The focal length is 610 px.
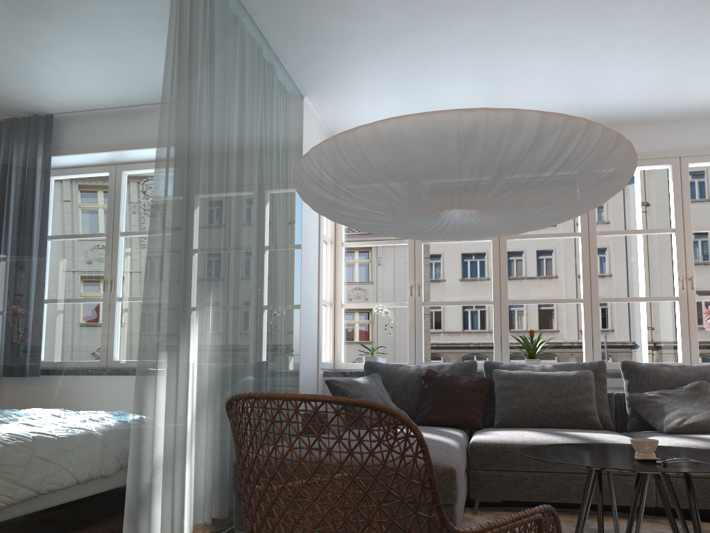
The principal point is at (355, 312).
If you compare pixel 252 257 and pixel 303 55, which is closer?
pixel 252 257

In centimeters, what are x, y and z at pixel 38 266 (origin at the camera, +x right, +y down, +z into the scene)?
(-92, -14, 179)

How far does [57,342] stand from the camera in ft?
6.12

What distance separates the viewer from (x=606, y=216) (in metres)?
55.0

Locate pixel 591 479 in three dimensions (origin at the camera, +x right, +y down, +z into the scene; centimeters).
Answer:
(88, 62, 229)

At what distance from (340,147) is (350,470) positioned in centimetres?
129

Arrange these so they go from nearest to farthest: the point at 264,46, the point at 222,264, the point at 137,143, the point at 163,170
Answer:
the point at 137,143 < the point at 163,170 < the point at 222,264 < the point at 264,46

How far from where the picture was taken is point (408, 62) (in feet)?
13.0

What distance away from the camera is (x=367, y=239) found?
64.5 meters

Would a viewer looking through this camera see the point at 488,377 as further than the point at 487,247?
No

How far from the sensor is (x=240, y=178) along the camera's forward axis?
3.29 m

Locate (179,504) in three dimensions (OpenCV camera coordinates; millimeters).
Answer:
(-739, 804, 2577)

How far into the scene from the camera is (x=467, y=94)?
4.42 m

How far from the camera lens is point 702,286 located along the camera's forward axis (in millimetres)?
48432

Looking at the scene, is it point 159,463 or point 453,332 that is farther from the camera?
point 453,332

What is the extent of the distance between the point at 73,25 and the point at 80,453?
1370 millimetres

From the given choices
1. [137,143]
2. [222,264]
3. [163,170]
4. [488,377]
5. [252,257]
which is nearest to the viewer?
[137,143]

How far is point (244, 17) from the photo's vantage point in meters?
3.38

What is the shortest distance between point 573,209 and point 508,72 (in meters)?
1.89

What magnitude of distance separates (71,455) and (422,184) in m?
1.51

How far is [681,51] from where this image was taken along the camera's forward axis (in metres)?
3.82

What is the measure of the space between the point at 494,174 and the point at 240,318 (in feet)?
5.29

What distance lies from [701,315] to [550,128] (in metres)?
53.3
